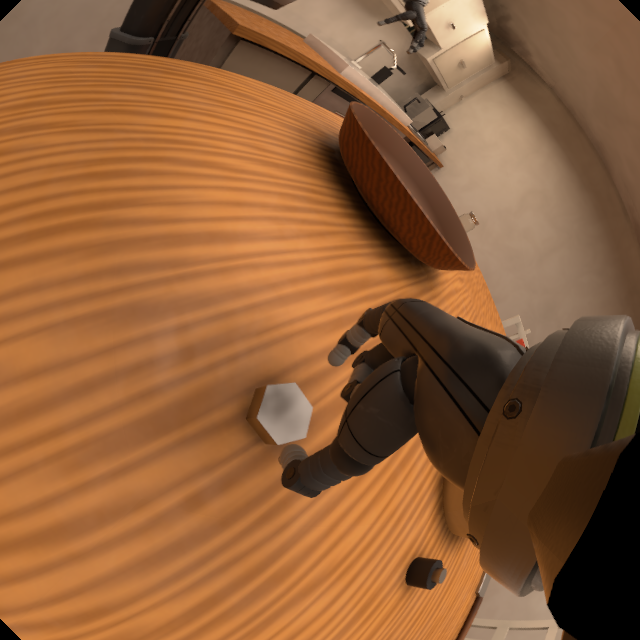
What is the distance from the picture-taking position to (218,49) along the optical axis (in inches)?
24.15

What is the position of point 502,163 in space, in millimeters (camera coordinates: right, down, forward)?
(2177, -1867, 2225)

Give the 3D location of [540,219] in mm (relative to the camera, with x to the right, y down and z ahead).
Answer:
(2572, -1172, 2160)

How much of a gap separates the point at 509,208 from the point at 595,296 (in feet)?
5.067

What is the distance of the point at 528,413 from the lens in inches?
1.27

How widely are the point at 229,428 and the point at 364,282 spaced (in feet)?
0.728

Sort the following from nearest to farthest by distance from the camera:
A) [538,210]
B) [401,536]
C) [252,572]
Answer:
[252,572]
[401,536]
[538,210]

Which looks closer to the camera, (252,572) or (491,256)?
(252,572)

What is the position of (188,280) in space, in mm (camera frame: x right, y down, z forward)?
(-89, -27, 162)

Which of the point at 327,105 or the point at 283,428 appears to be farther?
the point at 327,105

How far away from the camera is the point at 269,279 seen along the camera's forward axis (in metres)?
0.211

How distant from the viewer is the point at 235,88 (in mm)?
287

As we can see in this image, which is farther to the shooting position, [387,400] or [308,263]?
[308,263]

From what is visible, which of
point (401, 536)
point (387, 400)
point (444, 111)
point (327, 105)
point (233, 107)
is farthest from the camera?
point (444, 111)

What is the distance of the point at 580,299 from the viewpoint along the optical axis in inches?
80.88

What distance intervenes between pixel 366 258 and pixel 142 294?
0.265m

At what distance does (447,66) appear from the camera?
5.036 feet

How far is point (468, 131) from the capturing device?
7.615 ft

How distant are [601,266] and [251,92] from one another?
12.169ft

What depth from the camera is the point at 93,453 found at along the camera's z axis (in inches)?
3.46

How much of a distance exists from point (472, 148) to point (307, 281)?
3.531 m

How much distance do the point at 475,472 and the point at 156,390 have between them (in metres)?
0.150

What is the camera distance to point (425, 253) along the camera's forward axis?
13.93 inches
